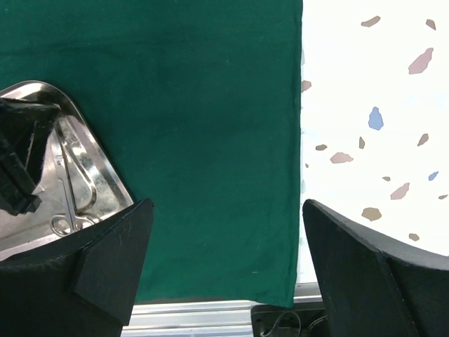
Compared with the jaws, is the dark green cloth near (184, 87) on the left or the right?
left

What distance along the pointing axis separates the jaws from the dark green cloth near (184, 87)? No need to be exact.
12 centimetres

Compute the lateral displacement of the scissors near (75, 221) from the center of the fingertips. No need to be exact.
17 centimetres left

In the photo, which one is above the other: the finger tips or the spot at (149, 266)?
the finger tips

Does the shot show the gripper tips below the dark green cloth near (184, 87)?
yes

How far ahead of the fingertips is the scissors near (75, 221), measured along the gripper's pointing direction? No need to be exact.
7 centimetres

